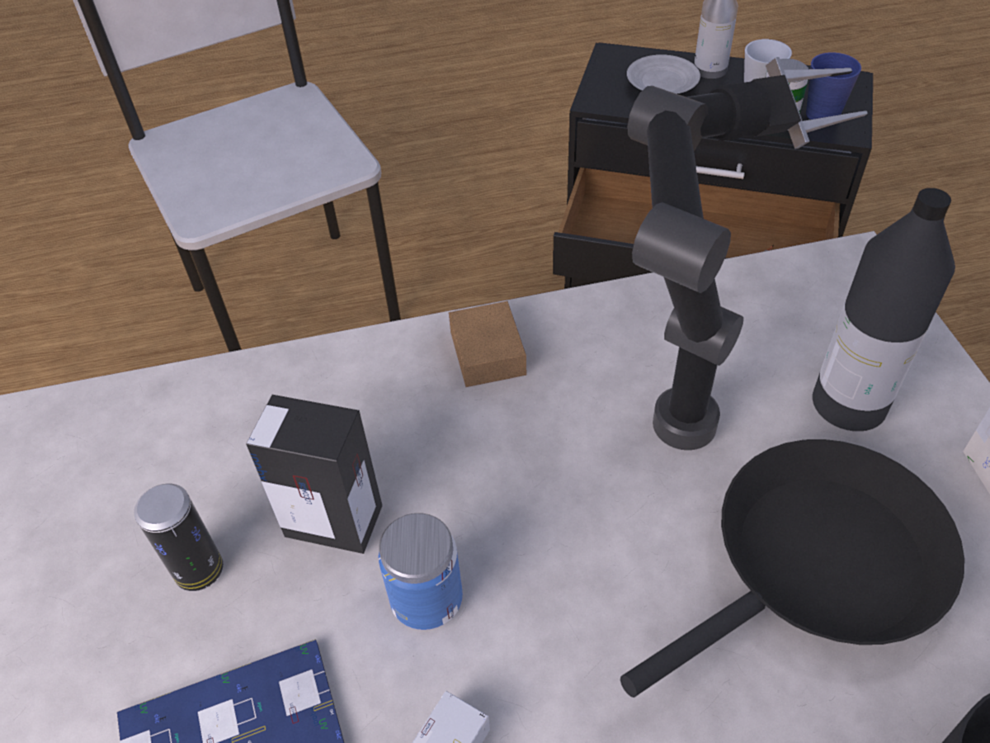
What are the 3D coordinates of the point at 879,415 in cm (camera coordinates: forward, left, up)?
(105.4, -44.4, -5.1)

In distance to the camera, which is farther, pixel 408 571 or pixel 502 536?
pixel 502 536

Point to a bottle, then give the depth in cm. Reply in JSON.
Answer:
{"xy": [886, 315], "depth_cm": 93.1}

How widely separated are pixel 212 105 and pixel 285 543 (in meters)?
2.243

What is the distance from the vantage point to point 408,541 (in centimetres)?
87.1

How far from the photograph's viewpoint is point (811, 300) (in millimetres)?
1214

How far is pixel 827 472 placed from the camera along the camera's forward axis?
1021 mm

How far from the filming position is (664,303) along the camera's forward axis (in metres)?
1.220

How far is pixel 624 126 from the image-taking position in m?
1.739

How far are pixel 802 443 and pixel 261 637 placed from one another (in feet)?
2.019

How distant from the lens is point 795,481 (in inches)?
40.38

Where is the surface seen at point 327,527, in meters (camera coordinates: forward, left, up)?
(0.963, 0.177, -0.164)

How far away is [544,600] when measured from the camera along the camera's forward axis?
947 millimetres

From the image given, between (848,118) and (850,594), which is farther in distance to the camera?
(848,118)

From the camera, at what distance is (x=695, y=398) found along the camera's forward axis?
3.317 ft

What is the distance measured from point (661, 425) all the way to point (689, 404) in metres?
0.049

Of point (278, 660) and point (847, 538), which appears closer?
point (278, 660)

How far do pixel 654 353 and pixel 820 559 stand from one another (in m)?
0.329

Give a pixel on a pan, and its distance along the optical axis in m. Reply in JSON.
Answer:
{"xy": [828, 551], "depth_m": 0.967}
